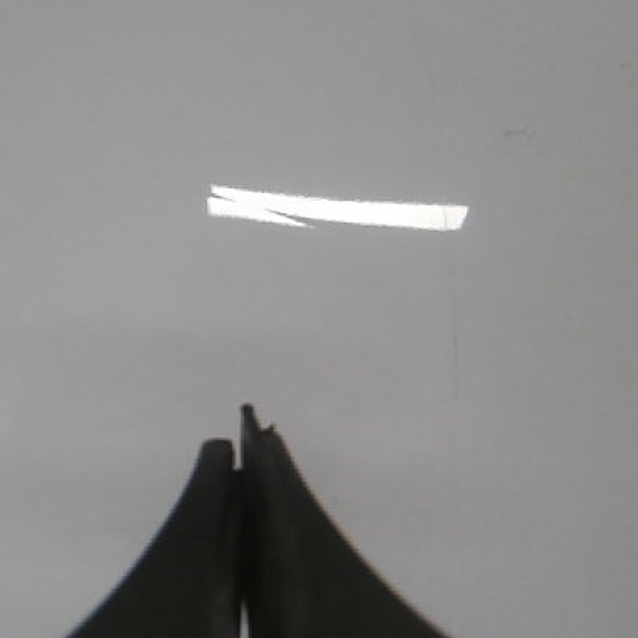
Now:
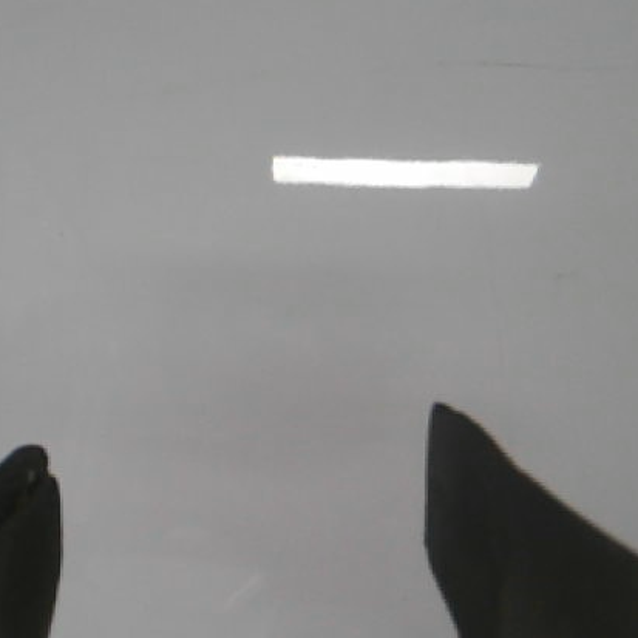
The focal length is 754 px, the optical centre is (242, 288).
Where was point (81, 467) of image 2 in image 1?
out of view
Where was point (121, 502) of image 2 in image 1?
[4, 382]
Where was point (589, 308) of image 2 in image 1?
[524, 169]
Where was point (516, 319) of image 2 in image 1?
[448, 180]
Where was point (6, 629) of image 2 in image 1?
on the gripper
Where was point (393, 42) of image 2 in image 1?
out of view
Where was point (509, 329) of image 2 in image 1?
[440, 191]
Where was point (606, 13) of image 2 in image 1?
out of view
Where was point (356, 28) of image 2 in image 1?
out of view
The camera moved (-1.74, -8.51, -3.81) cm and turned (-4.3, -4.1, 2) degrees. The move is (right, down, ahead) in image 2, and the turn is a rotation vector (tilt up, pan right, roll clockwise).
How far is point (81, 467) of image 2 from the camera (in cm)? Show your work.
Same point in image 1: out of view, so can't triangulate
Depth by eye ≈ 36.9 cm
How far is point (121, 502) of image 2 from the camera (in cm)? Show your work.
Same point in image 1: (4, 382)
Lens distortion: small
With the camera's turn undone = (4, 382) rotated by (4.3, 4.1, -2) degrees = (66, 331)
Parallax in y = 331 - 502 = -171 px
Pixels from centre = 331 - 288 = 43 px
Depth = (focal length * move down - pixels from centre * move ahead) / parallax = (754 * (-8.51) - 43 * (-3.81)) / (-171) = (-6416.54 - (-163.83)) / (-171) = -6252.71 / (-171) = 36.6 cm
